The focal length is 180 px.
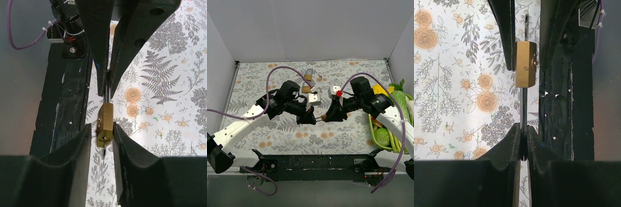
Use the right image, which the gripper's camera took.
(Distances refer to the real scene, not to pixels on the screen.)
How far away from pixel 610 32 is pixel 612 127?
243 mm

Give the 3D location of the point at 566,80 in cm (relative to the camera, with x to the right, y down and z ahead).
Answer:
(11.2, -5.2, 41.5)

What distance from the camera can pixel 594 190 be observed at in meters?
0.030

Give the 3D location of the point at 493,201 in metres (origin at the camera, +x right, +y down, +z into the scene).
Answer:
(-0.007, 0.030, 0.055)

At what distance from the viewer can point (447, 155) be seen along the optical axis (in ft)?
1.125

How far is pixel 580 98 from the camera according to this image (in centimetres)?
41.4

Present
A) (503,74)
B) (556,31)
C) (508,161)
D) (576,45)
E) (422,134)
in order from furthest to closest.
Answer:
(576,45) → (503,74) → (422,134) → (556,31) → (508,161)

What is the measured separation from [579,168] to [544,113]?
14.35 inches

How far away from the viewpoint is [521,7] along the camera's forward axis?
0.416 m

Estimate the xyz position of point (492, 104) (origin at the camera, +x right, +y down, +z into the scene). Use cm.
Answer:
(-5.1, 0.1, 37.3)

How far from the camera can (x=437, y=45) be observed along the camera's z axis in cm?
36.8

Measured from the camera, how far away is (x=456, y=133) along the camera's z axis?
351 mm

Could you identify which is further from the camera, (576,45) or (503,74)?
(576,45)

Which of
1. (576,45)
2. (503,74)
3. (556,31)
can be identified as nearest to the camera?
(556,31)

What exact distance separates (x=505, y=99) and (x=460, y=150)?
132mm

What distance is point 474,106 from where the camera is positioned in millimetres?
365

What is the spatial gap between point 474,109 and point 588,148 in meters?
0.264

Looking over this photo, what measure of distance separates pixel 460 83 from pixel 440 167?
35.0 centimetres

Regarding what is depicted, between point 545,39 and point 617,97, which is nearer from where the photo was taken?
point 545,39

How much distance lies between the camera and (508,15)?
9.2 centimetres

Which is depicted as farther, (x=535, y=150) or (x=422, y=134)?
(x=422, y=134)

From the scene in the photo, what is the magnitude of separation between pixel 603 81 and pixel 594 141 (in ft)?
0.478

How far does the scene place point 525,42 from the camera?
103mm
